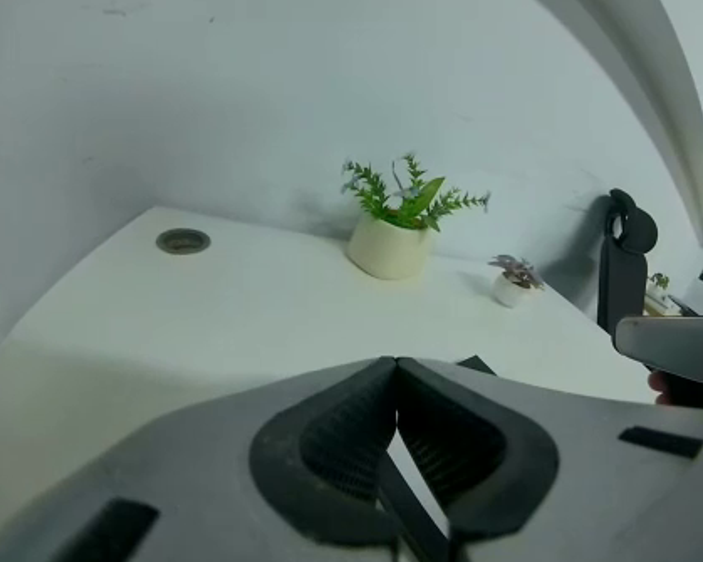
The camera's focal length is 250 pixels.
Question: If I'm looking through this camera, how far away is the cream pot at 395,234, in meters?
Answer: about 0.323 meters

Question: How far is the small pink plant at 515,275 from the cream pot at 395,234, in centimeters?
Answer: about 20.3 centimeters

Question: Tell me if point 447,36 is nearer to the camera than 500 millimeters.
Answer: yes

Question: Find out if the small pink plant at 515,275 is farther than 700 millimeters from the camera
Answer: no

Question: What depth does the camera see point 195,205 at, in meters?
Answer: about 0.367 meters

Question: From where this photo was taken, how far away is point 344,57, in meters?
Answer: about 0.278 meters

